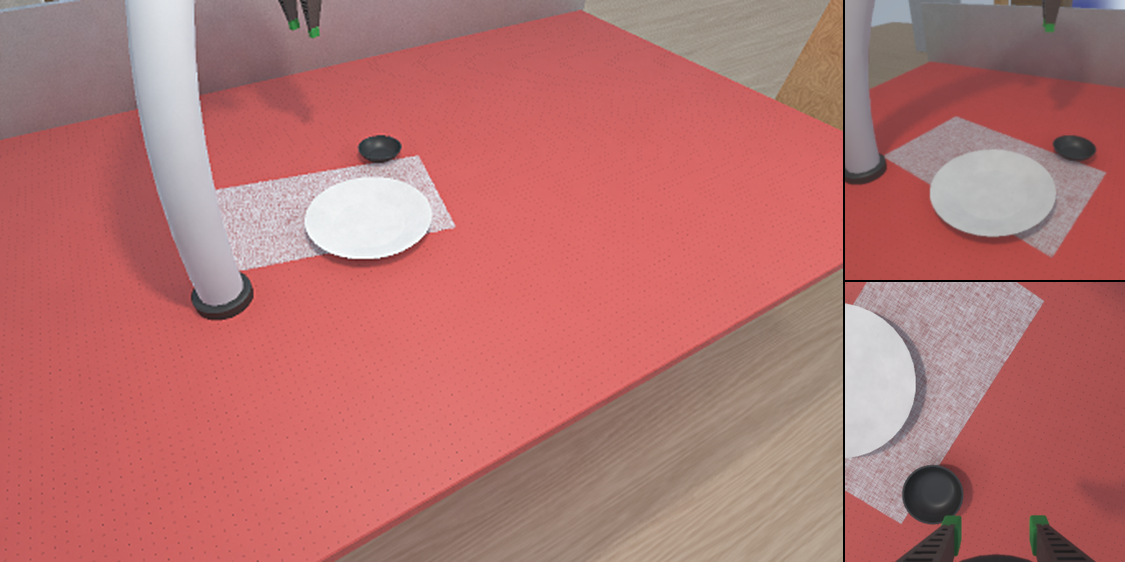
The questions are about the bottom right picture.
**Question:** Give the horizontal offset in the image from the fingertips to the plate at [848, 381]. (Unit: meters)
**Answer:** left 0.227 meters

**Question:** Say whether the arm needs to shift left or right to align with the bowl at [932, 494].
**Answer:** left

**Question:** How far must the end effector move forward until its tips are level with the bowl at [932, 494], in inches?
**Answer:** 9.7 inches

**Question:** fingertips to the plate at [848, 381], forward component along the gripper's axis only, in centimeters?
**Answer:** 24.3 centimeters

